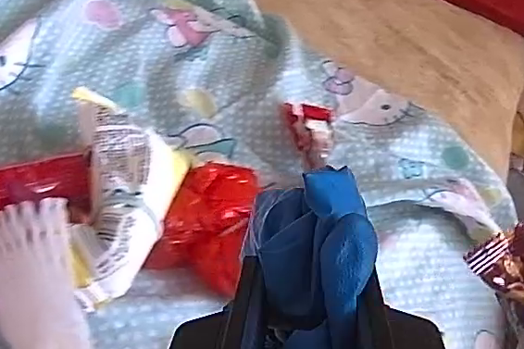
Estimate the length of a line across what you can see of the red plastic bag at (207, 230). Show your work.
Real size ≈ 6.0 cm
Opposite edges: (191, 271), (233, 165)
Apparent size = √((233 − 191)² + (271 − 165)²) = 114 px
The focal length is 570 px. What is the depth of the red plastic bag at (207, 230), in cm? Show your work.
Distance = focal length × real size / apparent size = 570 × 6.0 / 114 = 30.0 cm
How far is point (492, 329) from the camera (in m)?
0.353
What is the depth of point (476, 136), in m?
0.554
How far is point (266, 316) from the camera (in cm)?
10.7
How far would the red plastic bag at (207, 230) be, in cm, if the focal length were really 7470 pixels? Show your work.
Distance = focal length × real size / apparent size = 7470 × 6.0 / 114 = 393.2 cm
